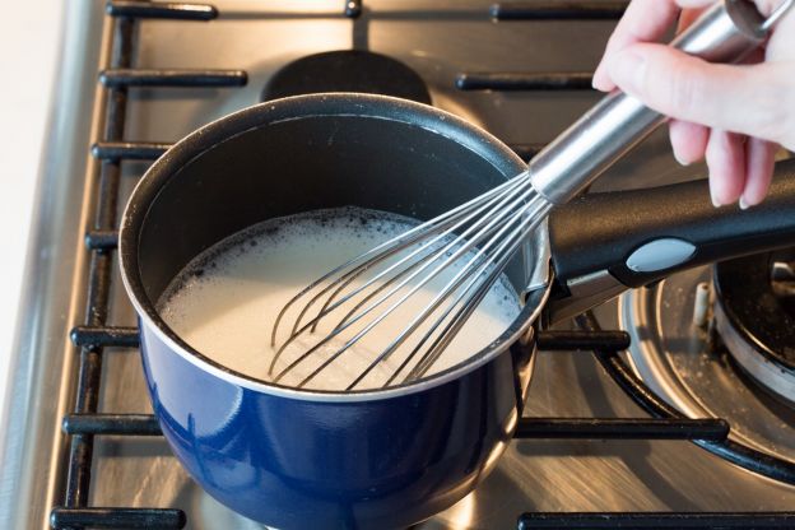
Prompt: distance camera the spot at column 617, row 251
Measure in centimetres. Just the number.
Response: 63.9

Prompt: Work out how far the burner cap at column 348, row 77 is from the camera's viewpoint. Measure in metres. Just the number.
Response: 0.782

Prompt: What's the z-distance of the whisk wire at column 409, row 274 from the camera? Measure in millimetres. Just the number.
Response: 681

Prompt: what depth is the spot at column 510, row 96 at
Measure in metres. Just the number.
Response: 0.806

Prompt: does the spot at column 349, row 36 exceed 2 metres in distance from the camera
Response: Nope

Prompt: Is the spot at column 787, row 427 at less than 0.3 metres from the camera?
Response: Nope

